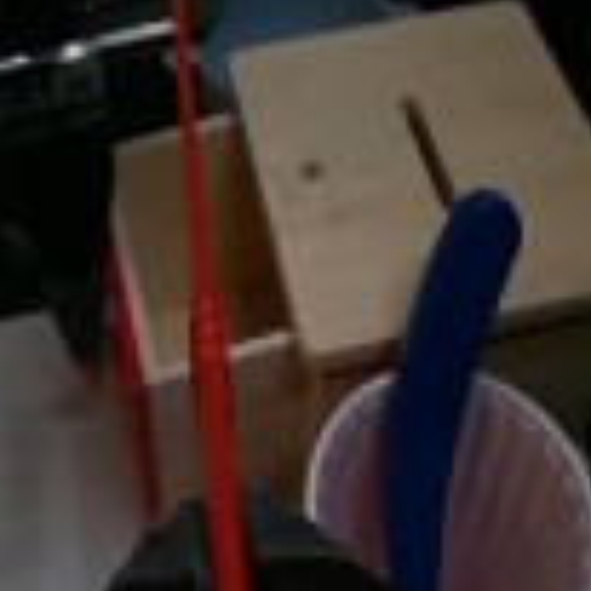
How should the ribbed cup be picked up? Gently, keeping it upright.
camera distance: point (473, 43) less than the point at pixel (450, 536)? No
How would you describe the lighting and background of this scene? The scene is dimly lit, with a mostly dark background.
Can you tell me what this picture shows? A light wooden box with a slotted top and an open drawer sits behind a ribbed cup and a blue rounded handle, with a thin red object and part of a dark gripper in front.
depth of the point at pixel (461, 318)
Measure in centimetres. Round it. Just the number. 32
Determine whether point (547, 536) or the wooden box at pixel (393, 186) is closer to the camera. point (547, 536)
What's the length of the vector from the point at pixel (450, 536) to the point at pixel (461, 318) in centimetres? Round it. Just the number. 8
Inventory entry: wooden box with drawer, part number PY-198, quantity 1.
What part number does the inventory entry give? The part number given is PY-198.
